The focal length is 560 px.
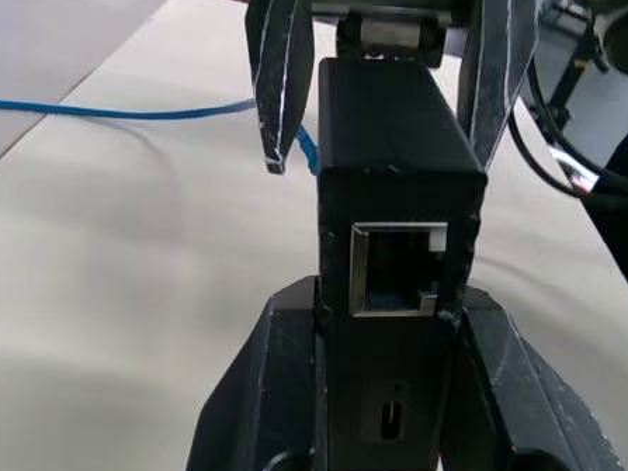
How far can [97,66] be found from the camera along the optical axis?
43.8 cm

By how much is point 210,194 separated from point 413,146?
0.265 m

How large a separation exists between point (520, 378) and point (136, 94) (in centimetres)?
39.7

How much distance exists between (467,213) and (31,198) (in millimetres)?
278

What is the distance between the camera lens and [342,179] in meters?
0.068

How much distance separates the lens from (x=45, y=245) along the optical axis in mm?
266

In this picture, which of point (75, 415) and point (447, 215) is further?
point (75, 415)

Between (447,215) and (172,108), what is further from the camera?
(172,108)

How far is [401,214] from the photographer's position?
70mm

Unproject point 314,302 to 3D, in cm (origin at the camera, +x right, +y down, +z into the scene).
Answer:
(0.0, 1.0, 8.2)

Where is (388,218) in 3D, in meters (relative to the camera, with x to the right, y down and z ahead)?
(0.010, -0.002, 0.070)

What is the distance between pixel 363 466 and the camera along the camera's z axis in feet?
0.275

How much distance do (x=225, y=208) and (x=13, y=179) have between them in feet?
0.377

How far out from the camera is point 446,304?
0.074 meters

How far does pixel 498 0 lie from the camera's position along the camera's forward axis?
121 mm

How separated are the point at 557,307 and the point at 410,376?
0.869ft

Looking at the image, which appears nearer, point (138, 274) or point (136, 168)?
point (138, 274)

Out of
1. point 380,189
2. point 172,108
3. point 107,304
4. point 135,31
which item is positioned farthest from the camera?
point 135,31

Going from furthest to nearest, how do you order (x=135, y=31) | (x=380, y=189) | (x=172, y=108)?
(x=135, y=31), (x=172, y=108), (x=380, y=189)

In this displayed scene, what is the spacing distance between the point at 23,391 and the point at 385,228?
18.4 centimetres

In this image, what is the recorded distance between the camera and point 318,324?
77 millimetres

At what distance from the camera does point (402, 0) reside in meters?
0.147

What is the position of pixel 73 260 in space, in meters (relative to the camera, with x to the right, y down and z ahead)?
(-0.113, 0.012, 0.262)
